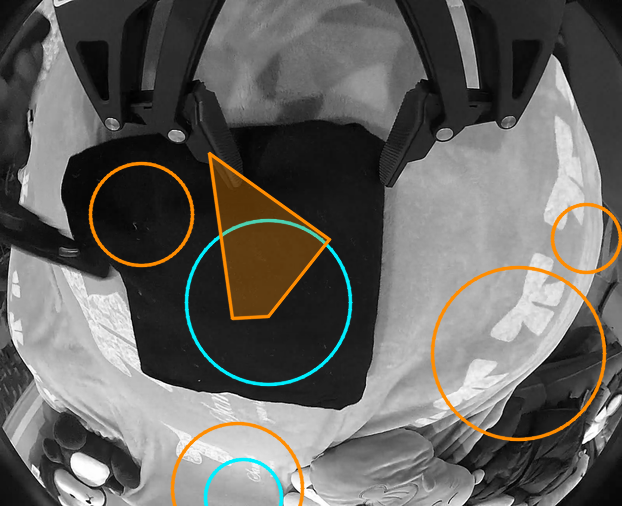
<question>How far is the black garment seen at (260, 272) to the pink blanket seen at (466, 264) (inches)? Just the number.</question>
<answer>7</answer>
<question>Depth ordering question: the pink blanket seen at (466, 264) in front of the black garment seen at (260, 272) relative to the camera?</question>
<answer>nope</answer>
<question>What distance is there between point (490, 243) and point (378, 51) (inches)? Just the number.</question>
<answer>7</answer>
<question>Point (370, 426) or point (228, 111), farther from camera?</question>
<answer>point (370, 426)</answer>
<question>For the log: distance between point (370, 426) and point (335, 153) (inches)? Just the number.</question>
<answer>17</answer>
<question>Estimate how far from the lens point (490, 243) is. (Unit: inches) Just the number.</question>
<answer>7</answer>
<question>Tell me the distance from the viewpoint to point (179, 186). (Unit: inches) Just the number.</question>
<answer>5</answer>
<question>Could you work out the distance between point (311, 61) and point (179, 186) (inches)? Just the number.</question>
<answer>4</answer>
